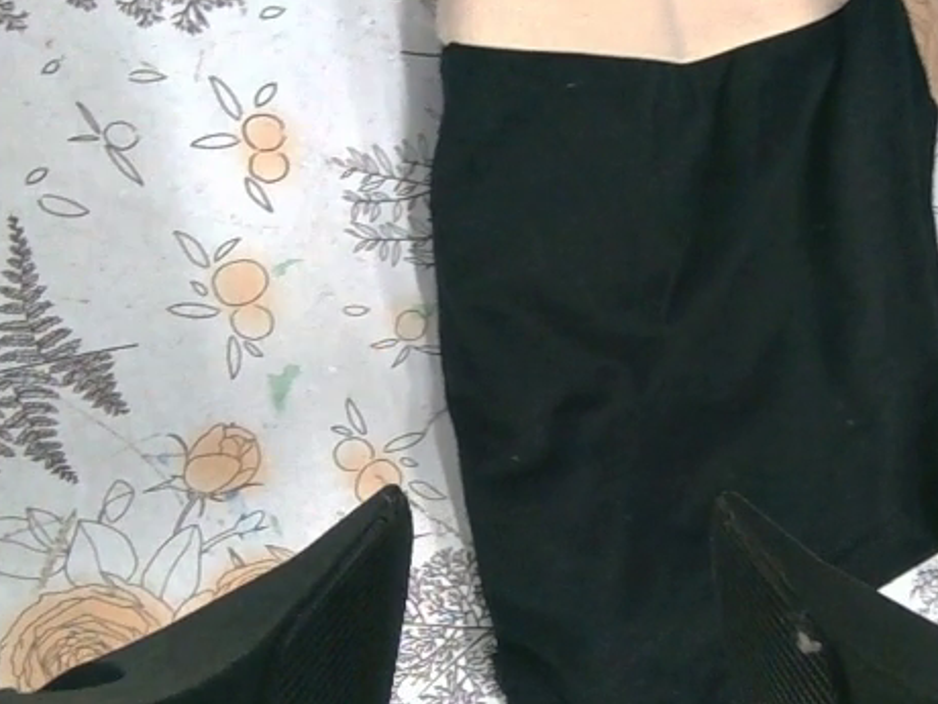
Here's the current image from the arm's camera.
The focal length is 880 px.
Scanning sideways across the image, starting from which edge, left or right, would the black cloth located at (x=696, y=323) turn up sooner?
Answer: right
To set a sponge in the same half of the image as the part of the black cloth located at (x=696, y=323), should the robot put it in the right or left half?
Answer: right
